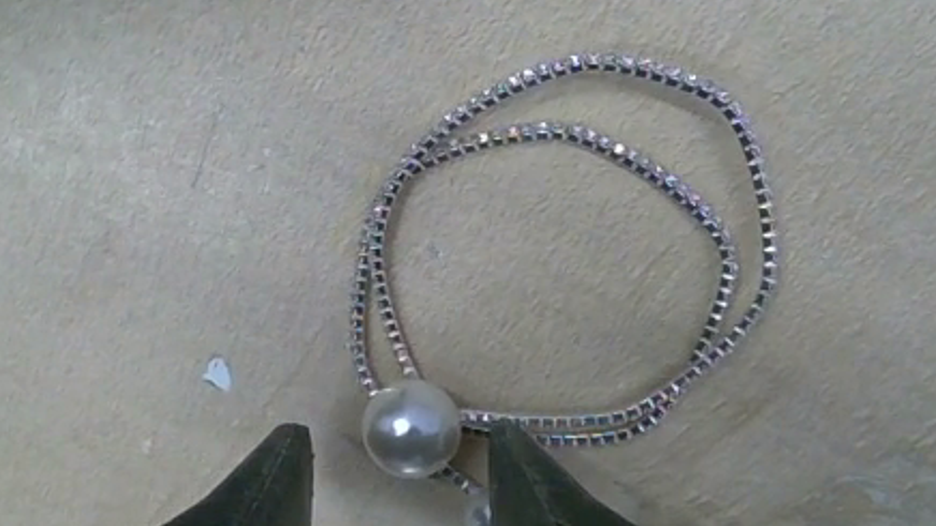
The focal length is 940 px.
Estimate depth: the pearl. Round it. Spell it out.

fifteen centimetres

